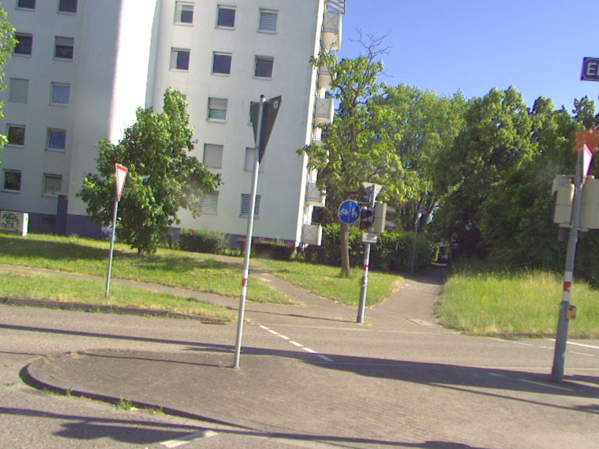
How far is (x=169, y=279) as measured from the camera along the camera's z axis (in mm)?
18446

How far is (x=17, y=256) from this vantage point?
20.0 meters

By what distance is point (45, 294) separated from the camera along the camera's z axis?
37.5 ft

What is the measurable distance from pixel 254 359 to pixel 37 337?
310 centimetres

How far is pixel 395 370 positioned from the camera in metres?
7.87

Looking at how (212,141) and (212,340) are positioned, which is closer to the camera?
(212,340)

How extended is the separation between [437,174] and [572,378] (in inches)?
1738

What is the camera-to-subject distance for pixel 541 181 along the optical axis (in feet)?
96.3

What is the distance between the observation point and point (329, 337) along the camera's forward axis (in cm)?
1081

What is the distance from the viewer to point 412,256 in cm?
3045

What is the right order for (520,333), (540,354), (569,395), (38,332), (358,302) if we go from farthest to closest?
(358,302), (520,333), (540,354), (38,332), (569,395)

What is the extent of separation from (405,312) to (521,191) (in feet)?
54.6

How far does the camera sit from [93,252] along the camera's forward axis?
879 inches

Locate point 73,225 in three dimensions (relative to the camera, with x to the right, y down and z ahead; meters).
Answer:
(-12.44, 0.09, 30.91)

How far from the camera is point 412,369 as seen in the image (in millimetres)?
8033

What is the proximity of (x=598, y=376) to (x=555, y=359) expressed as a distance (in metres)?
1.83

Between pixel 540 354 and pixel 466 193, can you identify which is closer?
pixel 540 354

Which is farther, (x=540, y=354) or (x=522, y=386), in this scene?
(x=540, y=354)

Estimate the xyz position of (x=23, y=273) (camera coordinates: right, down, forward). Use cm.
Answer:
(-789, 138, 1598)

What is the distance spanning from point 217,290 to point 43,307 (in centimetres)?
667

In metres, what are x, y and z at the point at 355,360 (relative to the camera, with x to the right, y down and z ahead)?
(0.88, 2.04, 8.29)

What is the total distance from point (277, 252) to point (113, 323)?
62.1 feet

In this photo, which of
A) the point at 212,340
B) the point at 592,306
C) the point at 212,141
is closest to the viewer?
the point at 212,340
